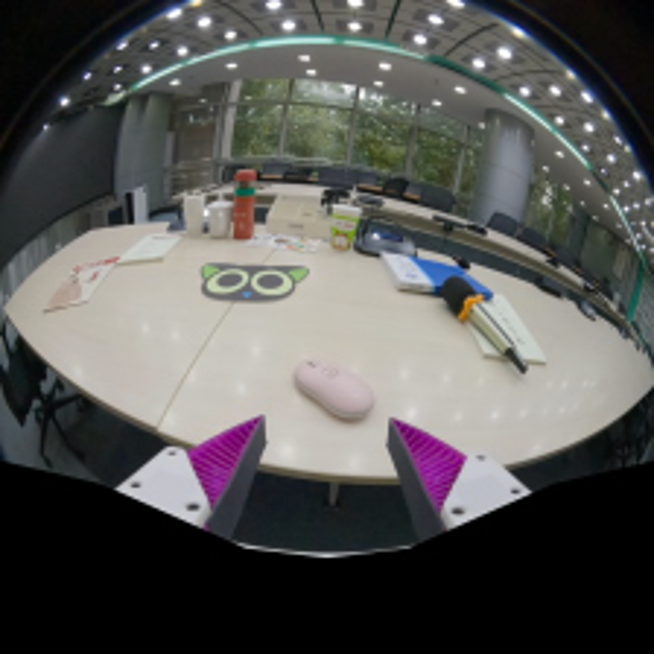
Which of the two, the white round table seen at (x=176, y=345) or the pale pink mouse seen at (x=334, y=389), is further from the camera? The white round table is further.
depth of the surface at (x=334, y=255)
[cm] The camera is 70.3 centimeters from the surface at (x=334, y=255).
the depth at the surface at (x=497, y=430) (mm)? That's 276 millimeters.
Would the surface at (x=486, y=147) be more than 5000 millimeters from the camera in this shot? no
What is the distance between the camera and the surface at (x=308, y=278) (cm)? Close to 56.1 centimeters.
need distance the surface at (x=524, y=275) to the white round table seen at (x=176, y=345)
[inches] approx 128.7 inches
